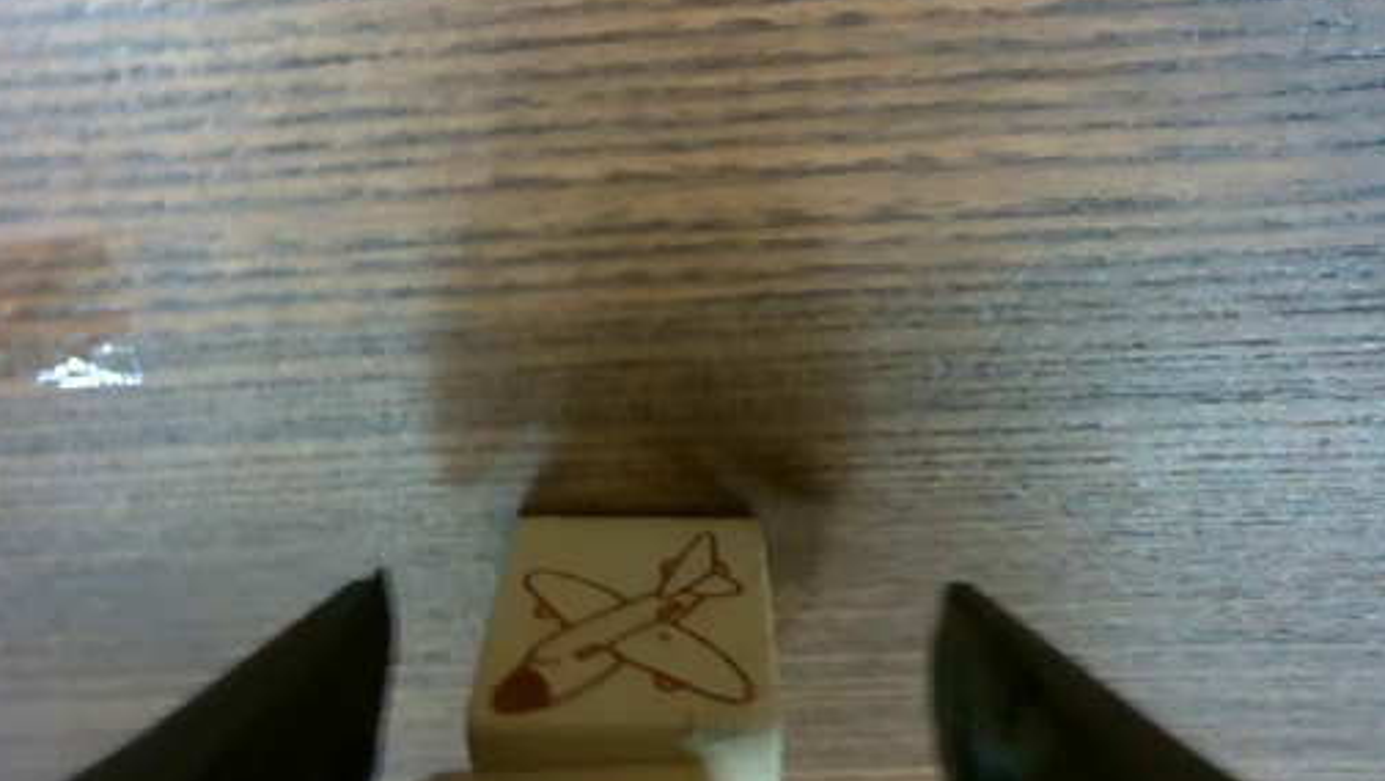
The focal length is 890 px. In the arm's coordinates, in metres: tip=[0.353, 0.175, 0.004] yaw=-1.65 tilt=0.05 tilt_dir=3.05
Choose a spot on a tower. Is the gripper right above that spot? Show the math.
Tower: pixel (611, 633)
Where the gripper would land: (660, 624)
Offset right in the picture ≈ -0.005 m
Offset up in the picture ≈ 0.002 m
Picture right, in the arm's axes = (cos(yaw), sin(yaw)) = (cos(-1.65), sin(-1.65)) = (-0.079, -0.997)
Picture up, in the arm's axes = (-sin(yaw), cos(yaw)) = (0.997, -0.079)
Move = offset right * picture right + offset up * picture up = -0.005 * (-0.079, -0.997) + 0.002 * (0.997, -0.079) = (0.002, 0.005) m
Goal = tip + move = (0.353, 0.175) + (0.002, 0.005) = (0.355, 0.180) m
Length of the move = sqrt(0.002^2 + 0.005^2) = 0.005 m
Lined up (within 0.02 m)? 0.005 < 0.02, so yes
